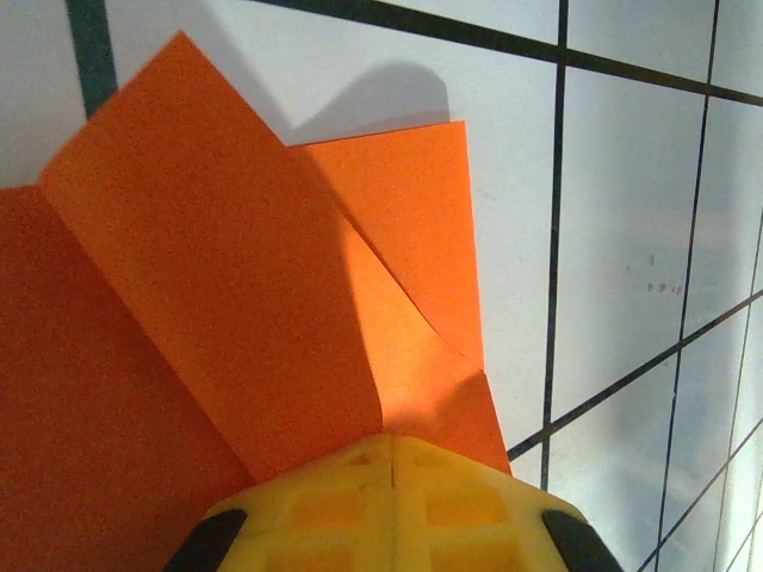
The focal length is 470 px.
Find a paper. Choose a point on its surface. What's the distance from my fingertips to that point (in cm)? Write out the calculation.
Where the fingertips would meet: at (386, 460), depth ≈ 9.4 cm
Paper: at (290, 285), depth ≈ 7.1 cm
Forward = object depth - fingertip depth = 7.1 - 9.4 = -2.3 cm
Right of the fingertips ≈ -1.5 cm
Down from the fingertips ≈ -3.5 cm
Straight-line distance = √(forward² + right² + down²) = √((-2.3)² + (-1.5)² + (-3.5)²) = 4.4 cm
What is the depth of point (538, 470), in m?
0.136
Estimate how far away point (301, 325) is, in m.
0.074
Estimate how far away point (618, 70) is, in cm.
13.0
